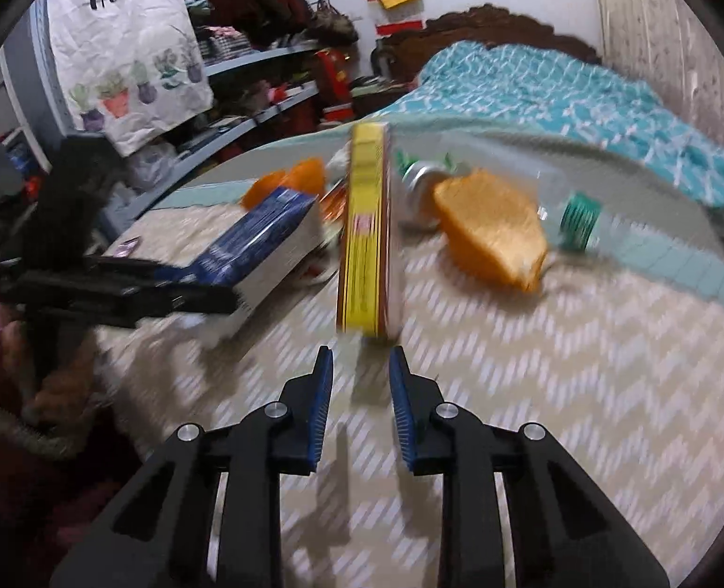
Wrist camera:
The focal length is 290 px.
Give an estimate of the distance between the surface at (487, 240) and the surface at (424, 430). (Unit: inches) The distance separating the surface at (487, 240) and the surface at (424, 430) is roughly 5.3 inches.
Please tell me whether the surface at (424, 430) or the surface at (403, 71) is farther from the camera. Depth comparison of the surface at (424, 430) and the surface at (403, 71): the farther is the surface at (403, 71).
For this image, determine the depth of the surface at (354, 377). (Unit: inches) Judging by eye, the surface at (354, 377) is 6.7 inches from the camera.
If you measured from the camera, would the surface at (487, 240) or the surface at (376, 87) be closer? Looking at the surface at (487, 240) and the surface at (376, 87), what sits nearer the lens is the surface at (487, 240).
Depth check: which is nearer the camera, the surface at (565, 248) or the surface at (174, 300)? Of the two, the surface at (565, 248) and the surface at (174, 300), the one nearest the camera is the surface at (174, 300).
What's the as-the-crow-flies distance from the surface at (174, 300) to the surface at (565, 248), in inches? The distance of the surface at (174, 300) from the surface at (565, 248) is about 11.4 inches.
